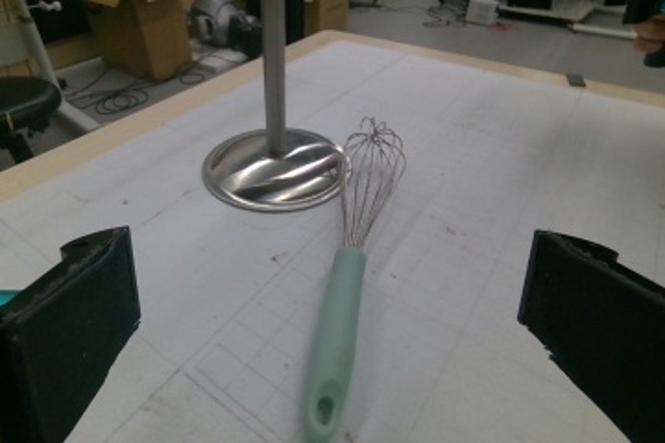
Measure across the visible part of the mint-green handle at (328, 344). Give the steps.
True size ≈ 2.2 cm
Edges: (315, 342), (353, 348)
Apparent size = sqrt((353 - 315)^2 + (348 - 342)^2) = 38 px
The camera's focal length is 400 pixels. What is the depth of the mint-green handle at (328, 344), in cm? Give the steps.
Depth = focal length * true size / apparent size = 400 * 2.2 / 38 = 23.2 cm
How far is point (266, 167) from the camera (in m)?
0.39
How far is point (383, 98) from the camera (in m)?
0.52
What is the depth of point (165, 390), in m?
0.23
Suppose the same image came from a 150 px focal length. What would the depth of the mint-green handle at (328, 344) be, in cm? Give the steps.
Depth = focal length * true size / apparent size = 150 * 2.2 / 38 = 8.7 cm
